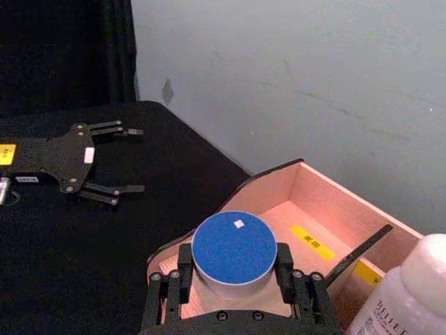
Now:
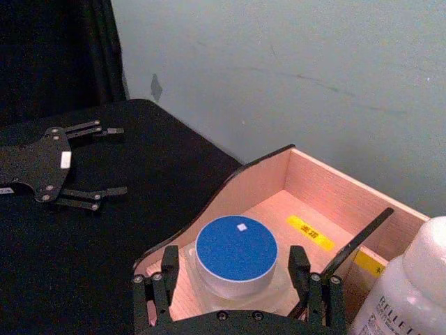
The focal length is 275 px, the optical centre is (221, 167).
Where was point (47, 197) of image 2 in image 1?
[71, 188]
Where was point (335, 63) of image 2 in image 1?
[346, 87]
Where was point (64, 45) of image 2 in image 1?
[82, 43]
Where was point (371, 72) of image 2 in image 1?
[379, 98]
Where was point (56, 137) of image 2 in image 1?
[80, 133]
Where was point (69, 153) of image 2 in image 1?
[92, 149]
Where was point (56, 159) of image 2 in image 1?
[80, 154]
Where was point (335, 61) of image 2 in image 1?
[346, 84]
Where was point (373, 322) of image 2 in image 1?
[369, 324]
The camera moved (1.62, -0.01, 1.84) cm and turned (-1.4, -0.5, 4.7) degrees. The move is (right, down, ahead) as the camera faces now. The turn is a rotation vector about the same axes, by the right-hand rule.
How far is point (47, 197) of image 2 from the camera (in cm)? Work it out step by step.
In image 1: (71, 188)
Lens distortion: small
With the camera's turn undone = (71, 188) rotated by (1.4, 0.5, -4.7) degrees = (76, 193)
Shift in x = 76 - 47 = 29 px
Pixels from centre = 76 - 221 = -145 px
Depth = (focal length · move right - pixels from centre · move ahead) / shift = (275 · 1.62 - (-145) · 1.84) / 29 = (445.5 - (-266.8)) / 29 = 712.3 / 29 = 24.6 cm
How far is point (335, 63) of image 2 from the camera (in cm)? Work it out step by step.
In image 1: (346, 87)
Lens distortion: small
With the camera's turn undone = (346, 87) rotated by (1.4, 0.5, -4.7) degrees = (343, 69)
Shift in x = 343 - 335 = 8 px, too small to triangulate
Estimated depth ≈ 30.5 cm
